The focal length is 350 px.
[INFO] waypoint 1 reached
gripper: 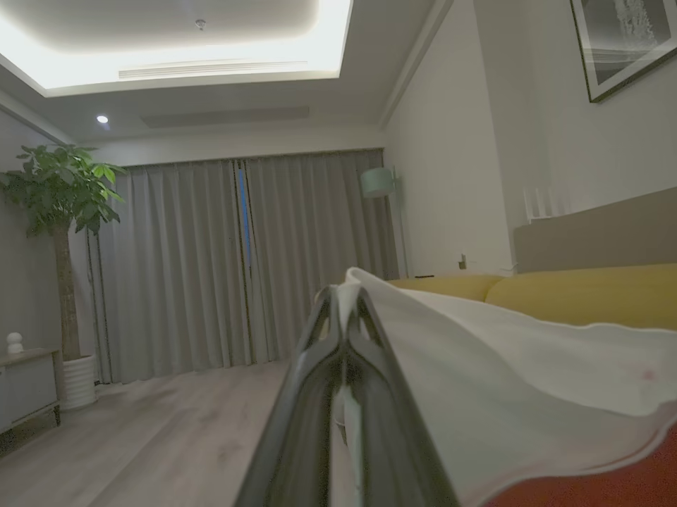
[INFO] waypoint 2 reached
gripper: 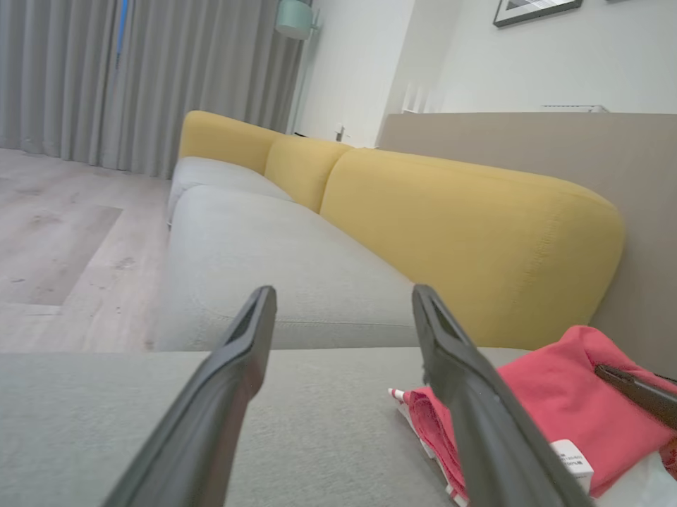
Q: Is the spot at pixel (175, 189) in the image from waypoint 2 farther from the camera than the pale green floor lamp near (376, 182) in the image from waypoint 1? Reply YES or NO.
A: NO
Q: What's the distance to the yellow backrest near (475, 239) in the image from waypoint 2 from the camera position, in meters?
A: roughly 0.79 metres
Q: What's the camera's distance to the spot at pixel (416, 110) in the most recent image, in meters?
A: roughly 1.83 metres
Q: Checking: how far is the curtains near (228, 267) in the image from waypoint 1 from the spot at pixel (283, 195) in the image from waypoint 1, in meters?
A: roughly 0.89 metres
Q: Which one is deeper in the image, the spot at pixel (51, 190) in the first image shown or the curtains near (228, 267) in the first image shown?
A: the curtains near (228, 267) in the first image shown
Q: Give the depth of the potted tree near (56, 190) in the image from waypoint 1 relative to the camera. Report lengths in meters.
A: roughly 2.34 metres
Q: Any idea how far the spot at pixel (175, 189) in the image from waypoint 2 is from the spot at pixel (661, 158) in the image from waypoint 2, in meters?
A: roughly 1.76 metres
